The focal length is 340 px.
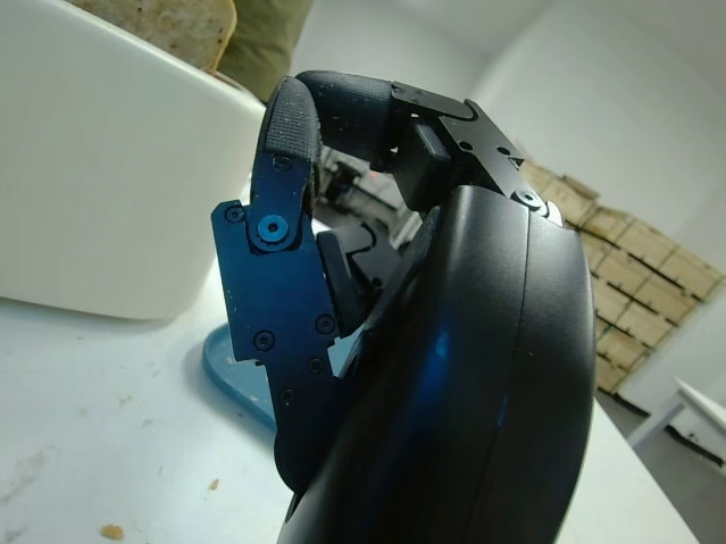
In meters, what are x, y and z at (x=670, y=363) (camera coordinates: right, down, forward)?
(2.329, 0.696, 2.623)

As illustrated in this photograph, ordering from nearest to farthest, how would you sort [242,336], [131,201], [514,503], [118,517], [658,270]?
[514,503]
[242,336]
[118,517]
[131,201]
[658,270]

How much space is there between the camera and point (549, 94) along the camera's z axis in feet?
8.482

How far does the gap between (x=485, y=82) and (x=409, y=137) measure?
10.045ft

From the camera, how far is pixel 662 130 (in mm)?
2516

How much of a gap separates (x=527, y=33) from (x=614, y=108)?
2.785ft

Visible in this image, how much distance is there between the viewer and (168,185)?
0.183 m

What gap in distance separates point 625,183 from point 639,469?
284.0 cm

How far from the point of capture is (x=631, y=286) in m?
2.481

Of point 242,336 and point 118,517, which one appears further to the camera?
point 118,517

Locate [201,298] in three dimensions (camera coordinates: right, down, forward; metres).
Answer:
(-0.134, 0.022, 0.280)

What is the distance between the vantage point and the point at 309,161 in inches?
3.04

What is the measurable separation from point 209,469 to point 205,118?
18.1 cm

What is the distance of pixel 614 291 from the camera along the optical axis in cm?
251.7

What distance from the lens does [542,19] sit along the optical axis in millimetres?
2498

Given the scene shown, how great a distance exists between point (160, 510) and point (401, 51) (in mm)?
3307

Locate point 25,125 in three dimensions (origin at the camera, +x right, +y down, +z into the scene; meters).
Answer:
(-0.152, -0.066, 0.145)

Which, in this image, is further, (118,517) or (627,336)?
(627,336)

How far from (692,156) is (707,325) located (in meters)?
1.248

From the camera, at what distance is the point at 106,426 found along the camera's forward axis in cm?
16.4

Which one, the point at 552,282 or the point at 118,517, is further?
the point at 118,517

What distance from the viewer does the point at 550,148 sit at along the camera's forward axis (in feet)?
8.682

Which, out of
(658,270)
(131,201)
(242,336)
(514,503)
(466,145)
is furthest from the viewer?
(658,270)
